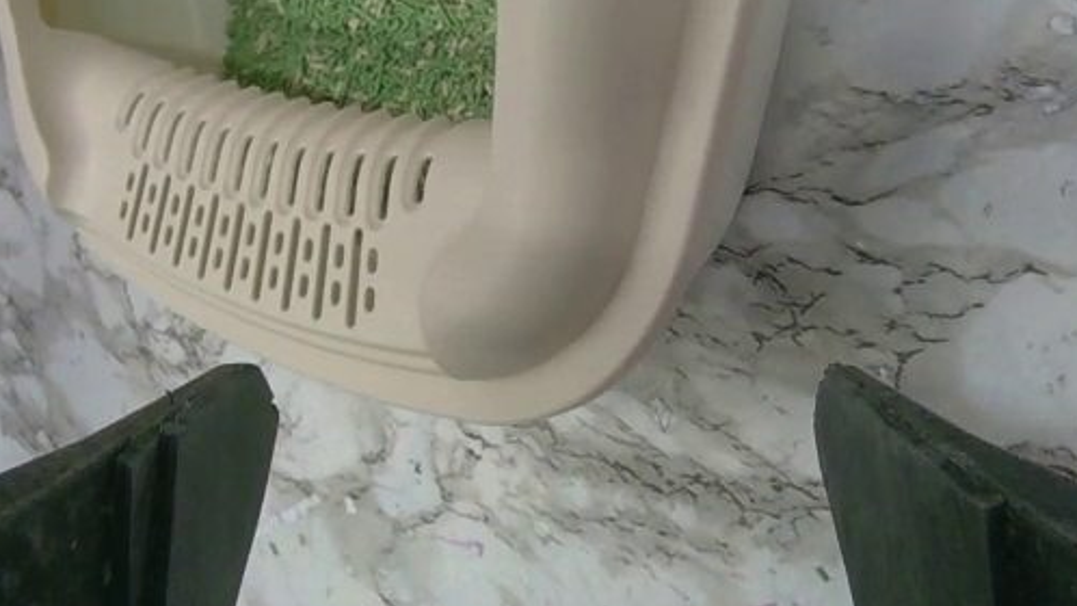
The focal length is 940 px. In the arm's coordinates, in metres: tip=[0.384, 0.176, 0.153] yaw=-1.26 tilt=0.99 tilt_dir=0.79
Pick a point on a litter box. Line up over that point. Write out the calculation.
Litter box: pixel (444, 260)
Spot straight below the gripper: (846, 314)
Error right in the picture ≈ -0.056 m
Error up in the picture ≈ 0.018 m
Picture right, in the arm's axes = (cos(yaw), sin(yaw)) = (cos(-1.26), sin(-1.26)) = (0.306, -0.952)
Picture up, in the arm's axes = (-sin(yaw), cos(yaw)) = (0.952, 0.306)
Move = error right * picture right + error up * picture up = -0.056 * (0.306, -0.952) + 0.018 * (0.952, 0.306) = (0.000, 0.059) m
Target = tip + move = (0.384, 0.176) + (0.000, 0.059) = (0.384, 0.235) m
Length of the move = sqrt(0.000^2 + 0.059^2) = 0.059 m
Lined up before moving (within 0.02 m)? 0.059 >= 0.02, so no
